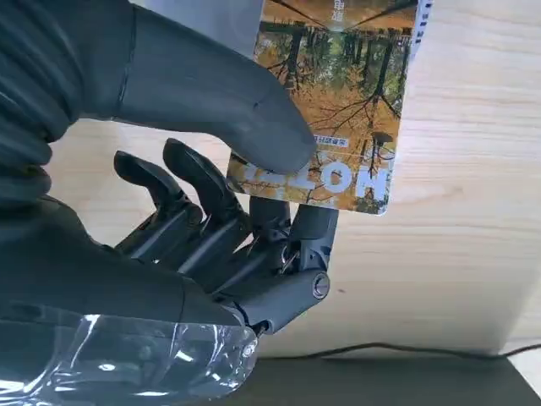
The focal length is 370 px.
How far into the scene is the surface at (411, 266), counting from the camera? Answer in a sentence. Looking through the camera, the surface at (411, 266) is about 29.8 cm away.
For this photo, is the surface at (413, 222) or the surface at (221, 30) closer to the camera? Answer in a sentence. Of the surface at (221, 30) and the surface at (413, 222), the one nearer the lens is the surface at (221, 30).
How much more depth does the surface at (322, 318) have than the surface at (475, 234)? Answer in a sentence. How much farther the surface at (322, 318) is than the surface at (475, 234) from the camera: 7.8 cm.
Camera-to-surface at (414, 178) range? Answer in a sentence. Measured from the camera, the surface at (414, 178) is 24.0 cm away.
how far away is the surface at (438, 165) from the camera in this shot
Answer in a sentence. The surface at (438, 165) sits 23.2 cm from the camera.
